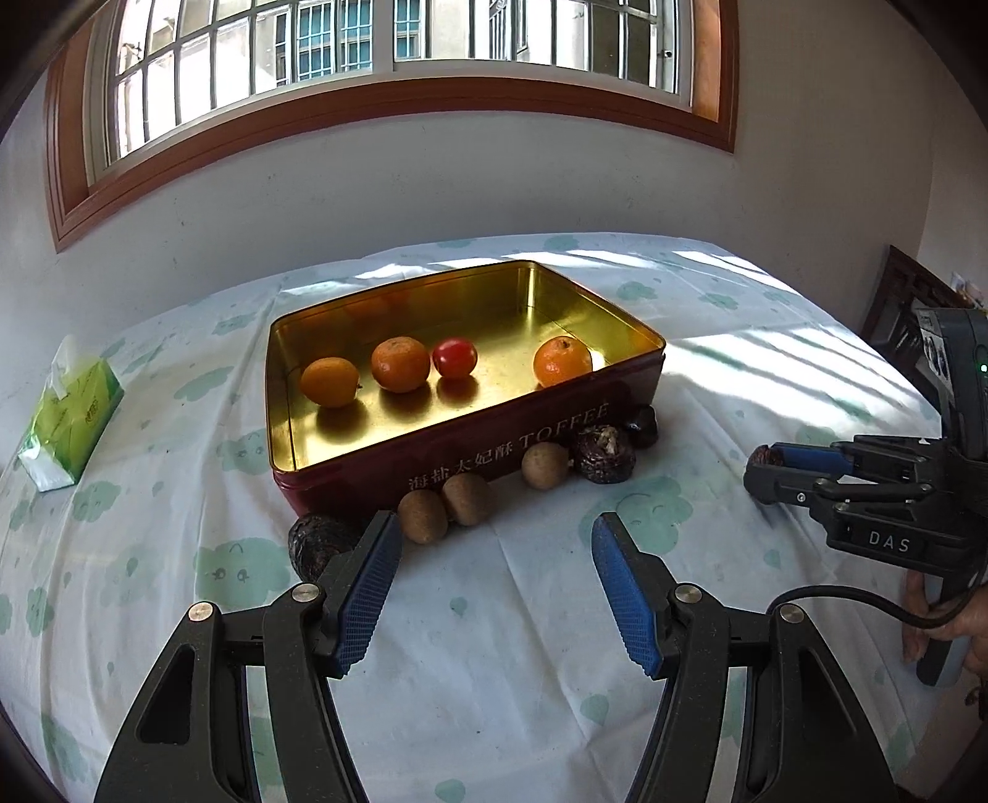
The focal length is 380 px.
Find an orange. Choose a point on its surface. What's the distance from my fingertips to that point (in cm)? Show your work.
Where the fingertips would meet: pixel (496, 517), depth ≈ 13.1 cm
Orange: pixel (560, 358), depth ≈ 24.1 cm
Forward = object depth - fingertip depth = 24.1 - 13.1 = 11.0 cm
Right of the fingertips ≈ 4.2 cm
Down from the fingertips ≈ -7.3 cm
Total distance = √(forward² + right² + down²) = √(11.0² + 4.2² + (-7.3)²) = 13.9 cm
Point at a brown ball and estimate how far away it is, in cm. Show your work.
Pixel: (423, 519)
Opposite edges: (414, 490), (431, 543)
Apparent span = √((431 - 414)² + (543 - 490)²) = 56 px
Actual span ≈ 2.5 cm
Depth = focal length · actual span / apparent span = 380 · 2.5 / 56 = 17.0 cm
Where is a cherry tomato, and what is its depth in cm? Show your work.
Pixel: (454, 358)
Opposite edges: (431, 357), (477, 357)
Apparent span = 477 - 431 = 46 px
Actual span ≈ 3.1 cm
Depth = focal length · actual span / apparent span = 380 · 3.1 / 46 = 25.6 cm
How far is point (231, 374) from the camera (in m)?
0.284
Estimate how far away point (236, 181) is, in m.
0.437
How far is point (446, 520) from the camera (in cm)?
17.4
